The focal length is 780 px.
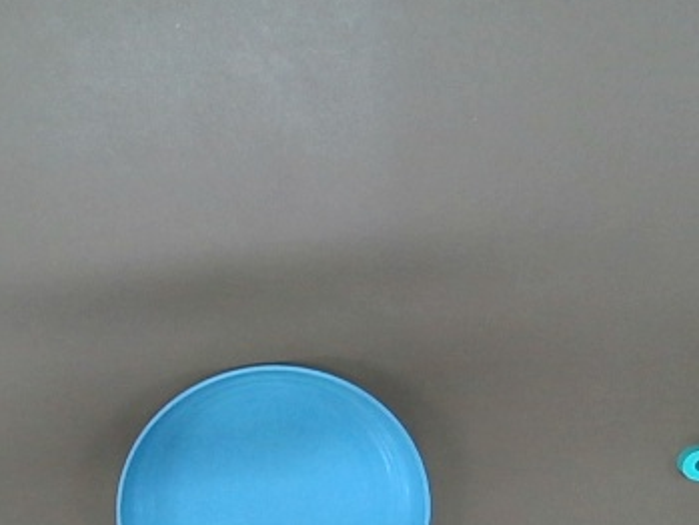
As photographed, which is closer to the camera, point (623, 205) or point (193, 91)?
point (193, 91)

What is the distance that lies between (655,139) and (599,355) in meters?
0.135

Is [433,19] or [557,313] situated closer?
[433,19]

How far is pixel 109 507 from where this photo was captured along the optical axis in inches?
18.94

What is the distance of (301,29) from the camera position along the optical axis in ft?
1.500

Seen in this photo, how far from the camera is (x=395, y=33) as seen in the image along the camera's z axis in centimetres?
46.5

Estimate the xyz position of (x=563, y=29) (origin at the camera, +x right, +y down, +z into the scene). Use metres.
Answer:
(0.121, -0.132, 0.478)

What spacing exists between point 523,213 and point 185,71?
218mm

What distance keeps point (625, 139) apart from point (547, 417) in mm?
178

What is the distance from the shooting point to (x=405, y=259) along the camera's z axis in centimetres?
48.5

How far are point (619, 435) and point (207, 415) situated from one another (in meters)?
0.270

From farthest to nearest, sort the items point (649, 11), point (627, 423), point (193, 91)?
point (627, 423)
point (649, 11)
point (193, 91)

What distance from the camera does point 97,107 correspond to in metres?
0.447

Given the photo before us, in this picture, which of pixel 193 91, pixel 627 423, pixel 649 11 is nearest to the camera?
pixel 193 91

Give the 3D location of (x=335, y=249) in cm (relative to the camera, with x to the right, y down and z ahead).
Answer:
(-0.9, -0.7, 47.8)

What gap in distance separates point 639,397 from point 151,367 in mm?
315

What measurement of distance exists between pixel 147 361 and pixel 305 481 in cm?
12.8

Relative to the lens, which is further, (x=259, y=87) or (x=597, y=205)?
(x=597, y=205)

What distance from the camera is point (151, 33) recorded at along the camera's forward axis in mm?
446

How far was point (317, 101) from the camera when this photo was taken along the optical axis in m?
0.464

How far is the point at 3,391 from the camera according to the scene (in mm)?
461

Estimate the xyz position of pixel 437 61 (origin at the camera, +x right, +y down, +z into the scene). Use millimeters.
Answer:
(49, -115, 471)

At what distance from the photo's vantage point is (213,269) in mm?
469
